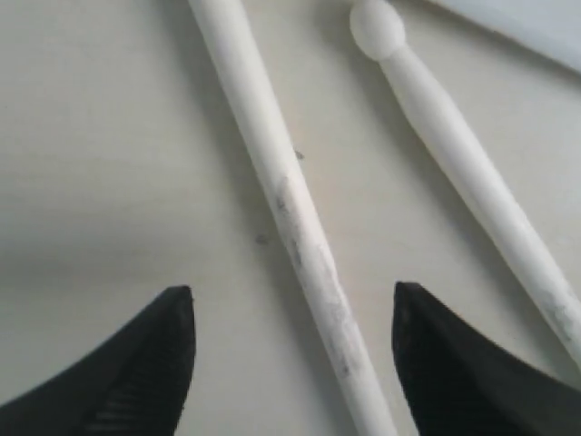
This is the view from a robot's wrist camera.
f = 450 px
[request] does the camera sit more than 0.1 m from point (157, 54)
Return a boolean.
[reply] True
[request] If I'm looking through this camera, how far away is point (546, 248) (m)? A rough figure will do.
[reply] 0.17 m.
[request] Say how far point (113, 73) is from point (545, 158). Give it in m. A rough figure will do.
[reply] 0.15 m.
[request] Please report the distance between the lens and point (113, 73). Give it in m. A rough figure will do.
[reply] 0.14 m.
